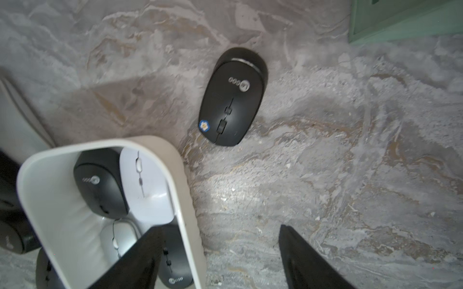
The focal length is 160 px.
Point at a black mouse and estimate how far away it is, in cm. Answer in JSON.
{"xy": [235, 89], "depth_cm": 15.8}
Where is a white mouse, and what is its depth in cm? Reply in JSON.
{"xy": [145, 187], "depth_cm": 19.3}
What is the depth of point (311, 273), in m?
0.065
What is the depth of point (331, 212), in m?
0.219
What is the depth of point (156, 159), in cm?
14.2
